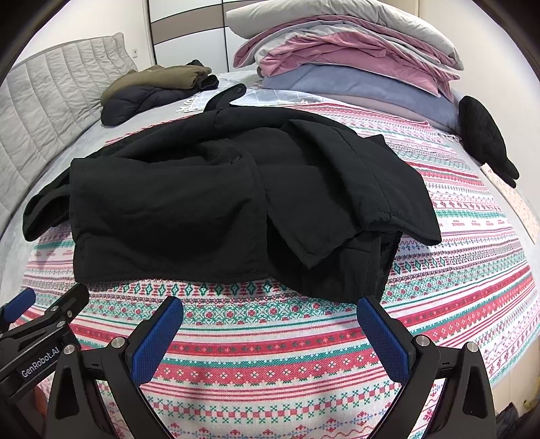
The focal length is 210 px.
What depth does the camera see the spot at (384, 95) at (inches)? Format: JSON Answer: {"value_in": 19.8}
What's the distance to the spot at (416, 282) from the camera position (inches)? Format: JSON Answer: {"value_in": 7.7}
If I'm looking through this camera, how far away is the spot at (208, 282) (inches)? Format: JSON Answer: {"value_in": 7.8}
Estimate the distance between the camera and the spot at (312, 161). Answer in inches. Format: JSON Answer: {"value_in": 8.4}
